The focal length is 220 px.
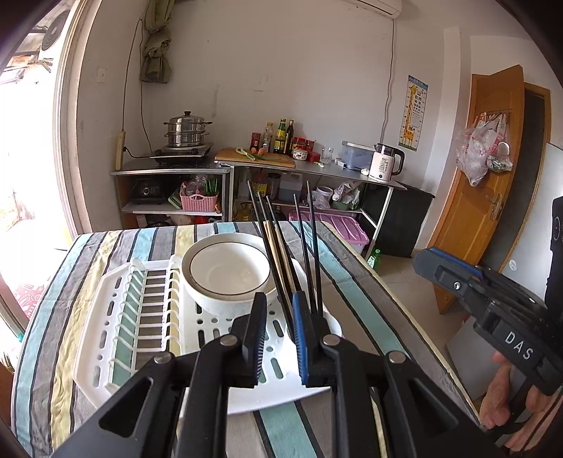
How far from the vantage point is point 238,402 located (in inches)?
7.68

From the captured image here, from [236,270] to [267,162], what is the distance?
89.3 centimetres

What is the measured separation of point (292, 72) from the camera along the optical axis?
1.179m

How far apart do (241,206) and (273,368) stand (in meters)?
1.363

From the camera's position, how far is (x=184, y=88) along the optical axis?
3.735 ft

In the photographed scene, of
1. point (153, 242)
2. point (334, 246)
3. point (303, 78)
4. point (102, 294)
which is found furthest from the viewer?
point (303, 78)

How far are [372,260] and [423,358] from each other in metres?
1.285

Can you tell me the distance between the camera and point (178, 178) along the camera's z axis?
1.213 m

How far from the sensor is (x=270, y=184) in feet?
4.889

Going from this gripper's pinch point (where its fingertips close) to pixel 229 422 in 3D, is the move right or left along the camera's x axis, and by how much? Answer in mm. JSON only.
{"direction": "left", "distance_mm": 56}

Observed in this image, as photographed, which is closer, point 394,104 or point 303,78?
point 303,78

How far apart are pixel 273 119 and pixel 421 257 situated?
1514mm

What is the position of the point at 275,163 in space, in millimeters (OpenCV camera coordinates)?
(-15, -415, 1100)

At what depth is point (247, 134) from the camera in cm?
139.4

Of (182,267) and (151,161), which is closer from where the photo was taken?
(182,267)

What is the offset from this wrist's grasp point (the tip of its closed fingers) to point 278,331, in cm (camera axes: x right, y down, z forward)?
(0.1, 9.6, 16.9)

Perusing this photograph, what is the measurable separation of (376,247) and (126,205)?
2003 millimetres

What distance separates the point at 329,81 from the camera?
1.222 meters

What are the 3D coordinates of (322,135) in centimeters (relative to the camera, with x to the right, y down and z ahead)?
(32.9, -78.8, 143.4)

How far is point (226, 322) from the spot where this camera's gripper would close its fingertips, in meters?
0.206

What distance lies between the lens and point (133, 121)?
100.4 cm

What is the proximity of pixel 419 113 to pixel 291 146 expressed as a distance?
1.232 metres

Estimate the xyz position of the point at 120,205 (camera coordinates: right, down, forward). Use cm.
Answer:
(-99.1, -23.3, 108.5)

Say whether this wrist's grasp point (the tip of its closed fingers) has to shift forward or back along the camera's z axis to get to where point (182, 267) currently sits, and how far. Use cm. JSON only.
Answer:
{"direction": "forward", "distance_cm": 15.2}

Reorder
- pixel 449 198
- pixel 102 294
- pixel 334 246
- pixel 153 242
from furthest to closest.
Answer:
1. pixel 449 198
2. pixel 334 246
3. pixel 153 242
4. pixel 102 294

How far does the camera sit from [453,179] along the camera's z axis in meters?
1.447

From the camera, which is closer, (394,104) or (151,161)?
(151,161)
